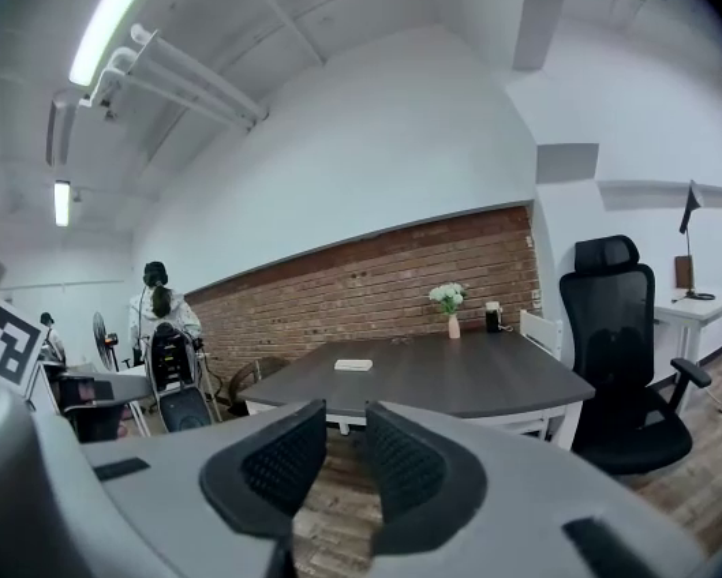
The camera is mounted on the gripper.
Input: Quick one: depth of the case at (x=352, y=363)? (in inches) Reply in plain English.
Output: The range from the camera to the case at (x=352, y=363) is 34.4 inches.
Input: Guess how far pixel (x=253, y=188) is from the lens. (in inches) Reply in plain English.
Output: The estimated depth of pixel (x=253, y=188) from the camera is 58.8 inches.
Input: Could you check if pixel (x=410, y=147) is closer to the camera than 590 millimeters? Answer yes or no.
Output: No.
